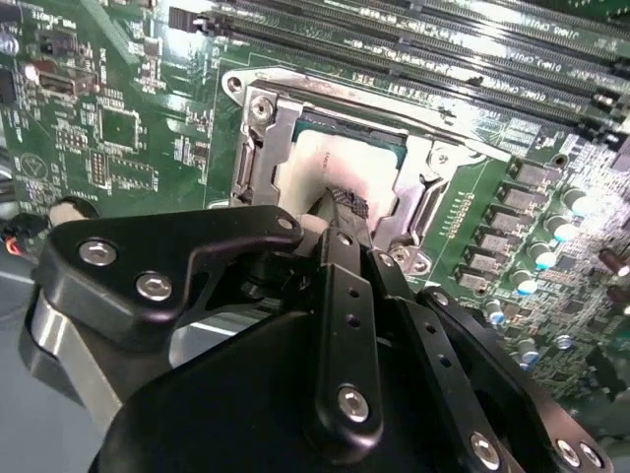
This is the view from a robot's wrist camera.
1. Need depth of the silvery cpu cover at (258,148) from the camera. No need to be exact. Write numbers in words.
Fifteen centimetres
2. camera to pixel (534,270) distance pls
No need to be exact. Write numbers in words.
Seventeen centimetres
3. Compare pixel (338,53) with pixel (385,434): which one is closer to the camera?
Pixel (385,434)
4. How far is pixel (532,208) from where the picture was taken? No need to be exact. Write numbers in words.
Sixteen centimetres
5. Find the distance between the silvery cpu cover at (258,148) and pixel (316,28). No need to be exact. Write numbers in words.
Five centimetres
6. Find the distance between pixel (549,305) and the camera. No need to be exact. Write numbers in words.
Eighteen centimetres
